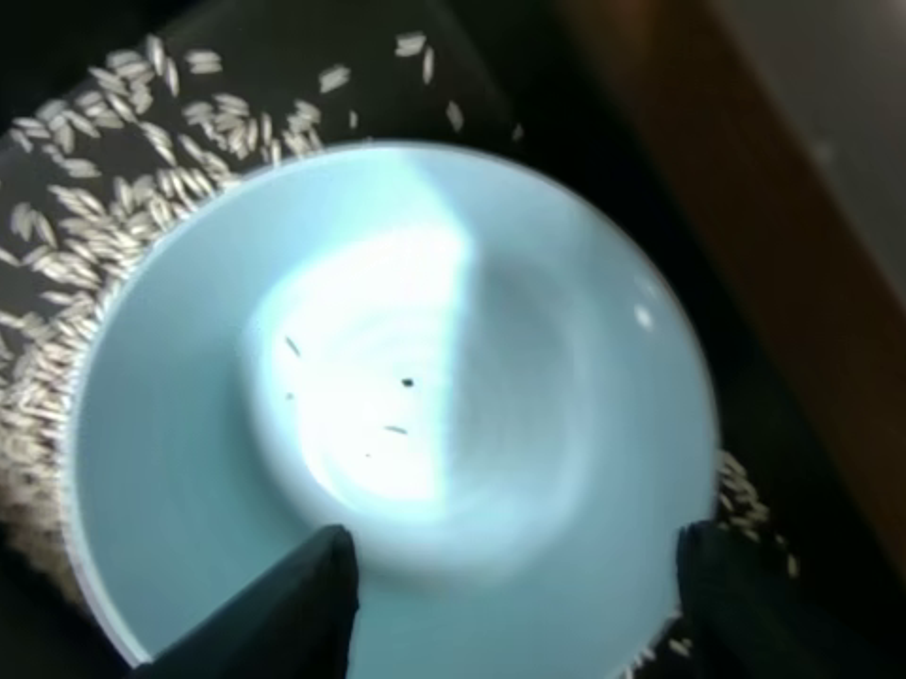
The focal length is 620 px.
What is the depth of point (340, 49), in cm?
14.8
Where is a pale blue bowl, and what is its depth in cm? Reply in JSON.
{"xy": [478, 415], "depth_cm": 16.5}
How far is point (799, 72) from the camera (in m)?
0.163
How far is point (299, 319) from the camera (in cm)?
15.5
